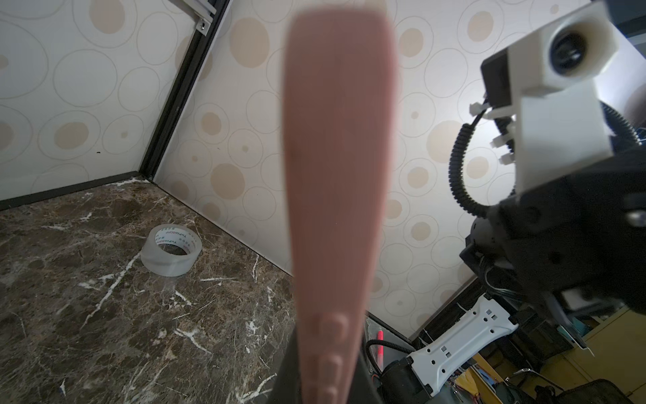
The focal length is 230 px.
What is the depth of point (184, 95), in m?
0.60
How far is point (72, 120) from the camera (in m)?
0.42
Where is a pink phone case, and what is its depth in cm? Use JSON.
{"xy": [339, 58], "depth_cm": 3.9}
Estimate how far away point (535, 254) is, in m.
0.12
